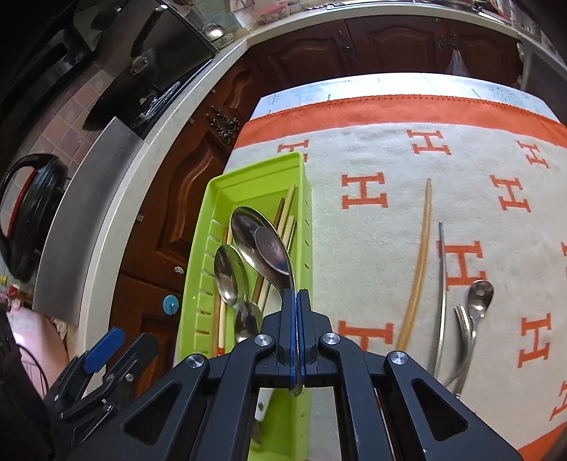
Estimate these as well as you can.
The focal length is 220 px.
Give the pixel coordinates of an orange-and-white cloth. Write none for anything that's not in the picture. <390, 156>
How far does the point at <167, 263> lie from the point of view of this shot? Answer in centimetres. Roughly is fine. Approx. 35 centimeters
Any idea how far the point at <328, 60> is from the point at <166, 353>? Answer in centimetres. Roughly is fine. Approx. 98 centimeters
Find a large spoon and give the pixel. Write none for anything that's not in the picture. <262, 245>
